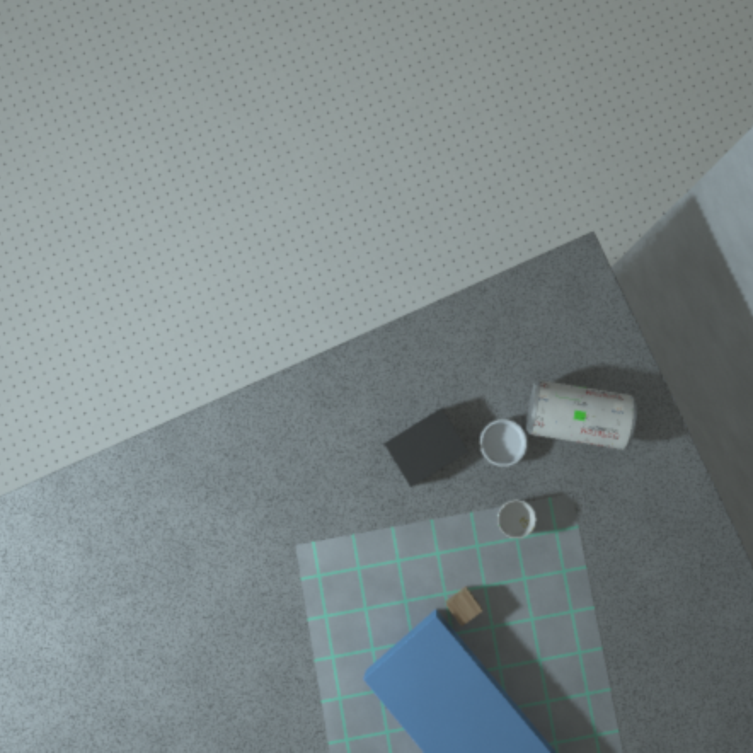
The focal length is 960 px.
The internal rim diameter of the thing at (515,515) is 43 mm.
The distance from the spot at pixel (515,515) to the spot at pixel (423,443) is 145 mm.
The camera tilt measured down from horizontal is 85 deg.
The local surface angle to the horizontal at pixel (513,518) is 0 deg.
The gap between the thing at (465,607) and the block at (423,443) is 138 mm.
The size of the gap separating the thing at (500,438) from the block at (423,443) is 15 mm.
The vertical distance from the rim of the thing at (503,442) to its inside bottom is 18 mm.
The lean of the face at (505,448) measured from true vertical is 89 deg.
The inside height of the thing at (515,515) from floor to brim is 26 mm.
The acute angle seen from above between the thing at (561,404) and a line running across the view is 10 deg.
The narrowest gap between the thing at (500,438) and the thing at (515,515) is 42 mm.
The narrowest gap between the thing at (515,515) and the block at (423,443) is 76 mm.
